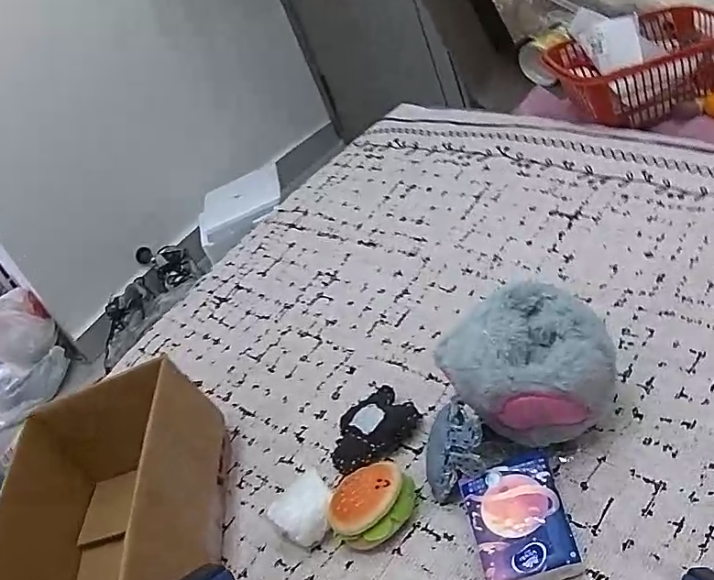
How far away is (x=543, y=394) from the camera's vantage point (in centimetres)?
33.7

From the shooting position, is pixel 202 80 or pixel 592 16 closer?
pixel 592 16

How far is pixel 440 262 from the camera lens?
1.892 feet

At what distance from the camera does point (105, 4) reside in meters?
1.377

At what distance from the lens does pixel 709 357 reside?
39.2cm

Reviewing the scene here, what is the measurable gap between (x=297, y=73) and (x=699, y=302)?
1516 mm

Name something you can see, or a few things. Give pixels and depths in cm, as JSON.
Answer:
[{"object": "fluffy grey plush", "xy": [525, 363], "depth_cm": 34.4}, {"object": "burger plush", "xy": [373, 504], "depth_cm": 37.6}, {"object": "purple tissue pack", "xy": [521, 523], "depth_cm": 33.3}, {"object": "grey-blue cloth", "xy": [455, 449], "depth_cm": 37.2}, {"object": "red basket", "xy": [649, 72], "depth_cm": 61.5}]

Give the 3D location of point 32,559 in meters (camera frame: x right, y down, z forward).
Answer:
(-0.249, 0.187, 0.442)

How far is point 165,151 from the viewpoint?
1588 millimetres

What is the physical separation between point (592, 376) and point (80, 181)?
1385 mm

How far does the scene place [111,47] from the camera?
1.422 meters

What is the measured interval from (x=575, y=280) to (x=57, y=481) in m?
0.442

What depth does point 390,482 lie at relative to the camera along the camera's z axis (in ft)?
1.266

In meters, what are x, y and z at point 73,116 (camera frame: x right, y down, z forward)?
(-0.636, -0.403, 1.413)

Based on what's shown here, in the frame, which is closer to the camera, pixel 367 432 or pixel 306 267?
pixel 367 432

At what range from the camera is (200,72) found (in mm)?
1589

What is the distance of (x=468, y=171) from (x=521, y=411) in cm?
35.8

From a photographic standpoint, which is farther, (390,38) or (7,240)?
(390,38)
